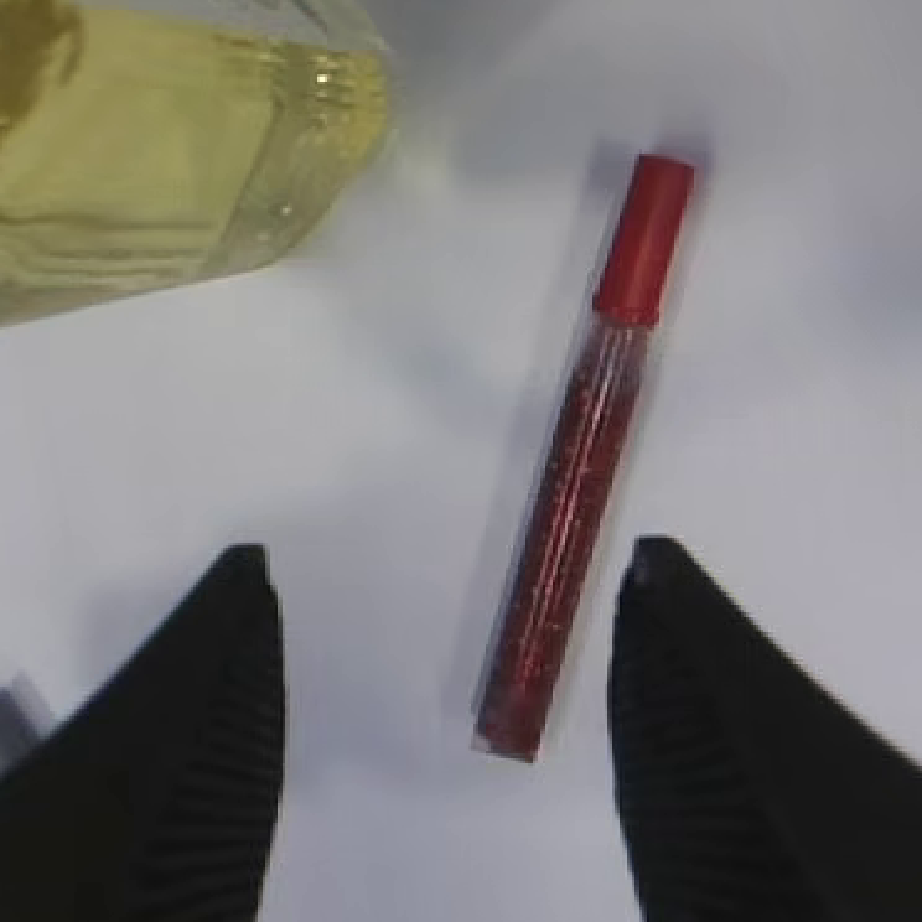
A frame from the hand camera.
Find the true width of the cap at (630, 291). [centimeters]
1.2 centimeters
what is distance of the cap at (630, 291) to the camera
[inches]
9.3 inches
